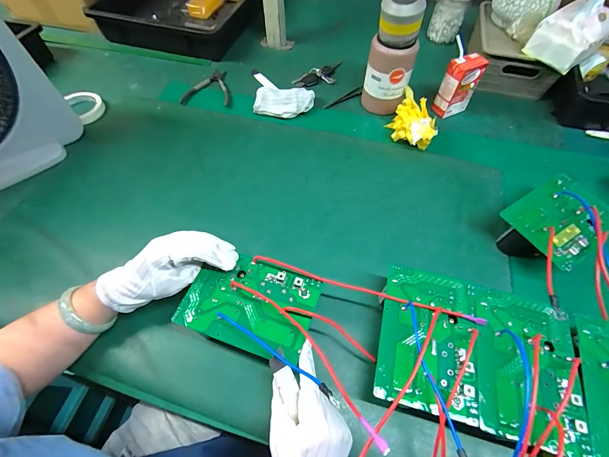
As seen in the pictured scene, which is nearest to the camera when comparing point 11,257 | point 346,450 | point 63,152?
point 346,450

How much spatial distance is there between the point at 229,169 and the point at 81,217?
0.261 meters

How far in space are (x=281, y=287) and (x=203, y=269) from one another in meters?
0.107

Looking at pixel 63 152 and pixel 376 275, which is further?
pixel 63 152

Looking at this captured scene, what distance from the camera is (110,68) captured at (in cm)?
72.0

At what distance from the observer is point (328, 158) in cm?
55.9

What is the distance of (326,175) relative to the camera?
0.542 metres

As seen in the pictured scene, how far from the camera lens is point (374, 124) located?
0.619 metres

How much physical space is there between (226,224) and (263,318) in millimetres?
203

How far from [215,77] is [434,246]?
60.3cm

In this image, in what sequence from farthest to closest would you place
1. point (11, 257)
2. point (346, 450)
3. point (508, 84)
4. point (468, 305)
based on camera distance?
point (508, 84)
point (11, 257)
point (468, 305)
point (346, 450)

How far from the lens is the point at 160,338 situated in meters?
0.389

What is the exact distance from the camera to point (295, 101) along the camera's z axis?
612 mm

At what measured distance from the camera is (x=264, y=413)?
345 millimetres

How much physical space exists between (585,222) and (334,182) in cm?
37.9

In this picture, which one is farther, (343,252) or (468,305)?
(343,252)

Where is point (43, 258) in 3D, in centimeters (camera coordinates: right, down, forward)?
(-40.3, 4.7, 45.2)

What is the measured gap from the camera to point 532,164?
0.562m

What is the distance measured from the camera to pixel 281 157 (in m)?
0.558

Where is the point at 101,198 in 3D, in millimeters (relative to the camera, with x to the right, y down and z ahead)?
(-364, -54, 525)

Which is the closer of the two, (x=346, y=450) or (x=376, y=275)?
(x=346, y=450)

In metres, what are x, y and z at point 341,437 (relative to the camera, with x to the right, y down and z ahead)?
(0.038, 0.214, 0.300)

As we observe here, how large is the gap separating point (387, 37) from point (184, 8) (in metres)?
0.612
